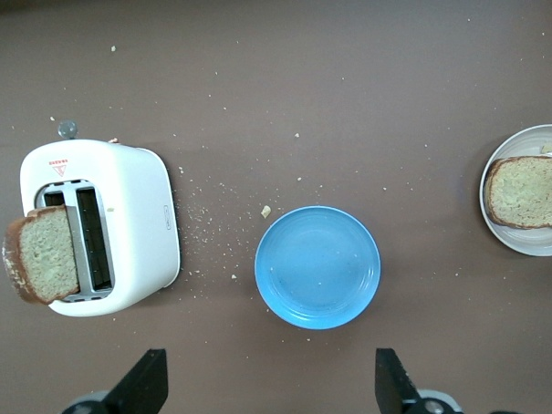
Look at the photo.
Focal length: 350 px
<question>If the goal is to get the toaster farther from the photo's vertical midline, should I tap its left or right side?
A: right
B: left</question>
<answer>A</answer>
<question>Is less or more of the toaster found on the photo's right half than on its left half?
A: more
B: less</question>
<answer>B</answer>
